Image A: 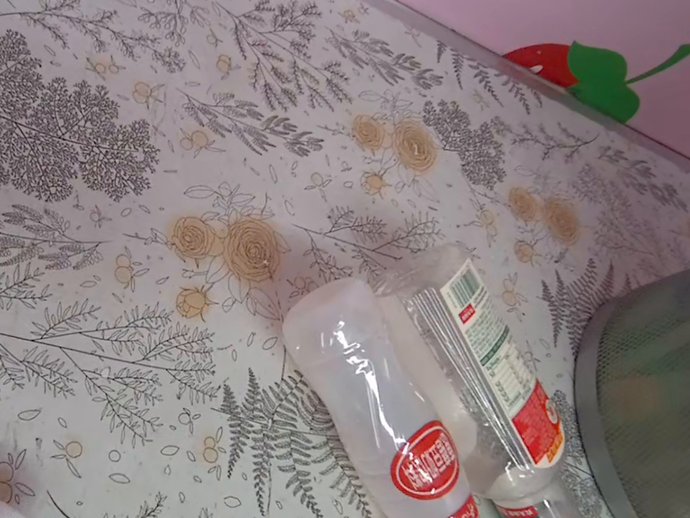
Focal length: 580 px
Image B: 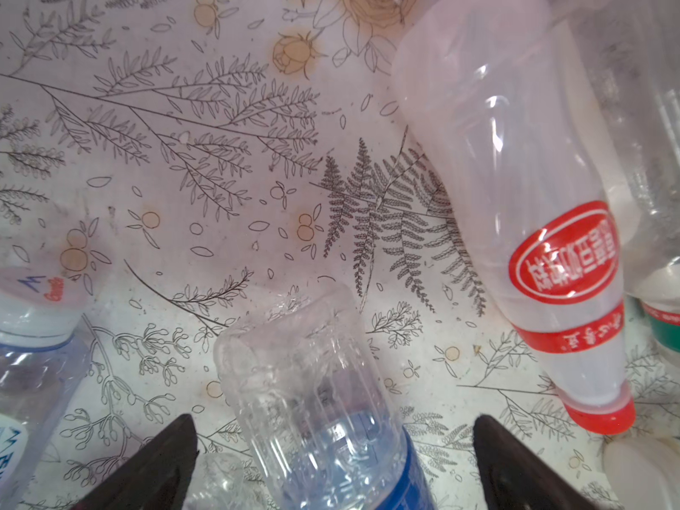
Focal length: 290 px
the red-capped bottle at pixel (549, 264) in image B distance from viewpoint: 11.2 cm
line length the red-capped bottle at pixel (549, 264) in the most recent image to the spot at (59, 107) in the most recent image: 23.0 cm
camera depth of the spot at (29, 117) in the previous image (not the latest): 31.1 cm
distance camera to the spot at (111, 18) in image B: 14.0 cm
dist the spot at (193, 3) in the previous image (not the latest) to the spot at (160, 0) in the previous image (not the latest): 2.5 cm
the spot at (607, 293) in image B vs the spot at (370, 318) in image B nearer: the spot at (607, 293) in image B
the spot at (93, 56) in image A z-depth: 34.9 cm
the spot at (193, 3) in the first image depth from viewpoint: 40.9 cm
